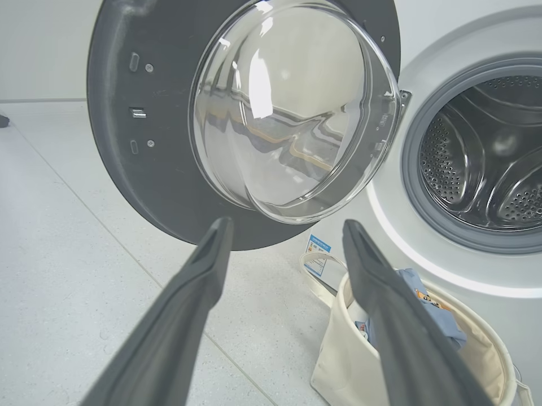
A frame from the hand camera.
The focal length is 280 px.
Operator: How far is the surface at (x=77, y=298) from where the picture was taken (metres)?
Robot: about 0.702 metres
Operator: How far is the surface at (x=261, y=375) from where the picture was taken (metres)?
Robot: about 0.588 metres
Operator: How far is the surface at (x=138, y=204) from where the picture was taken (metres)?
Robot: about 0.342 metres
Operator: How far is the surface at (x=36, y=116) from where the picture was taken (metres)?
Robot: about 1.658 metres
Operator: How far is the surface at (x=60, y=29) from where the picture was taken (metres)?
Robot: about 1.475 metres
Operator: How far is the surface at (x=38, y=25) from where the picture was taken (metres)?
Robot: about 1.416 metres
